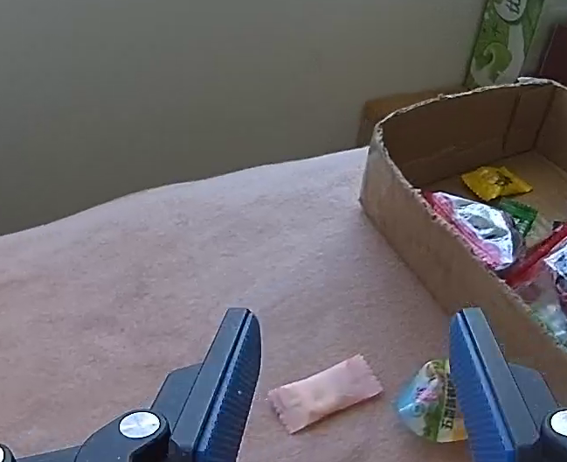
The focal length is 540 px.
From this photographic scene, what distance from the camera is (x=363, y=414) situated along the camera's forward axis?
23.8 cm

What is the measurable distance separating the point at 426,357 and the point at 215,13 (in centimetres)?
55.5

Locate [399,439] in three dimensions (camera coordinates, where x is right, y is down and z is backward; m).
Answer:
(0.050, 0.096, -0.229)

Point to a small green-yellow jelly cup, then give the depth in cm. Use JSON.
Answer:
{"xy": [434, 399], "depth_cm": 22.5}

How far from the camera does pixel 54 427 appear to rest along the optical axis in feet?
0.731

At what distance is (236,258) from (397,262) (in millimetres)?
92

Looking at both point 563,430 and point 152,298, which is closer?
point 563,430

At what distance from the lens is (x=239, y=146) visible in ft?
2.747

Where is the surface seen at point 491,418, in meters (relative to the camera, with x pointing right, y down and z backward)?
(0.033, 0.032, -0.081)

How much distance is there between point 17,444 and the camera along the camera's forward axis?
214 mm

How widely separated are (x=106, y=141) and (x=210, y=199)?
458mm

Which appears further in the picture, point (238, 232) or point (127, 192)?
point (127, 192)

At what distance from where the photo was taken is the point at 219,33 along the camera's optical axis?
687 mm

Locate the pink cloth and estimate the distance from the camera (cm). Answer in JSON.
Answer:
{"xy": [17, 303], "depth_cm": 26.8}

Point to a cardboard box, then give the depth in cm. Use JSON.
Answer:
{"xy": [417, 246], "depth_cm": 27.8}

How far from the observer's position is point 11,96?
61.5 centimetres

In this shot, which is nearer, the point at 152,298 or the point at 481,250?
the point at 481,250

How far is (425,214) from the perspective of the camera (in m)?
0.250

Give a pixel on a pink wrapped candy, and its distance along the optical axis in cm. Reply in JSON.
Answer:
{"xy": [327, 395], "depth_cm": 24.3}

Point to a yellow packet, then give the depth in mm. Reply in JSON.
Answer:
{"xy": [495, 180], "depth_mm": 332}

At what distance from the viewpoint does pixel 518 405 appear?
0.081 meters

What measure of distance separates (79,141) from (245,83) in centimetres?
25.3
